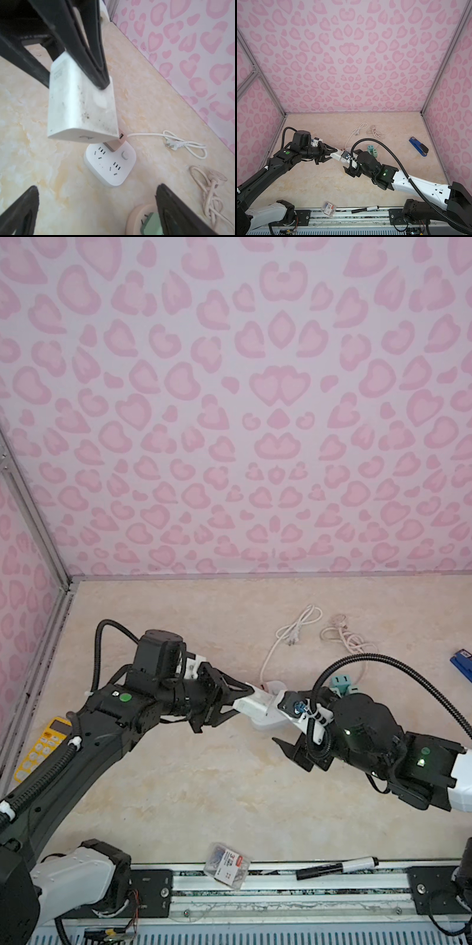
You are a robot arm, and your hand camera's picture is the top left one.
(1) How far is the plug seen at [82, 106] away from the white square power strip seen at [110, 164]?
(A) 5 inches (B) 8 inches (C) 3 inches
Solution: B
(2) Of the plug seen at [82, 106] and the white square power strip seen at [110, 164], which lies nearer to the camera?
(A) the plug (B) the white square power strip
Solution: A
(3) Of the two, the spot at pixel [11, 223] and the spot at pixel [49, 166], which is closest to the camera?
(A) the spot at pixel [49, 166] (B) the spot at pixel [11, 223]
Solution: B
